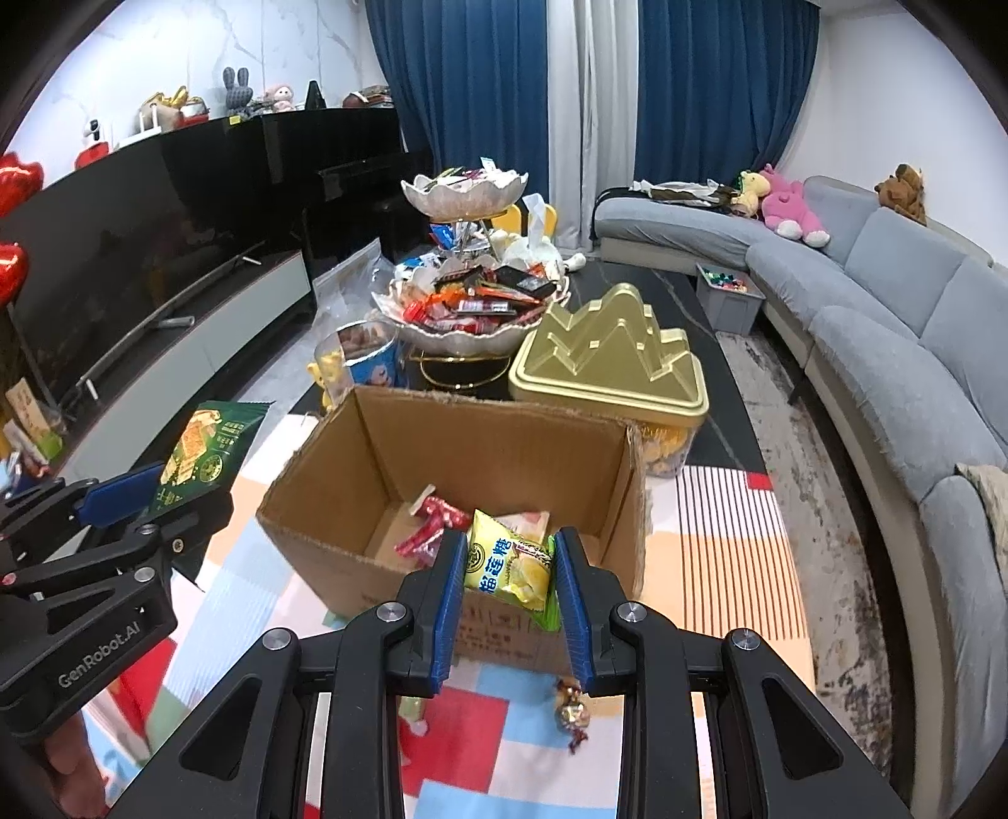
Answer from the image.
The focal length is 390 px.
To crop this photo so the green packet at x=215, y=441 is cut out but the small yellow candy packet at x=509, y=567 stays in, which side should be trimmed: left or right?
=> Left
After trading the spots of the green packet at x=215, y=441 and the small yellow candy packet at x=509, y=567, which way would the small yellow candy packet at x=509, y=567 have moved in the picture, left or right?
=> Left
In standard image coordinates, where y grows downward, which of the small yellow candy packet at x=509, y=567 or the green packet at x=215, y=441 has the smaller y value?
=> The green packet
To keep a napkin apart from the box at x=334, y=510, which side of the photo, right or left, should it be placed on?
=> Right
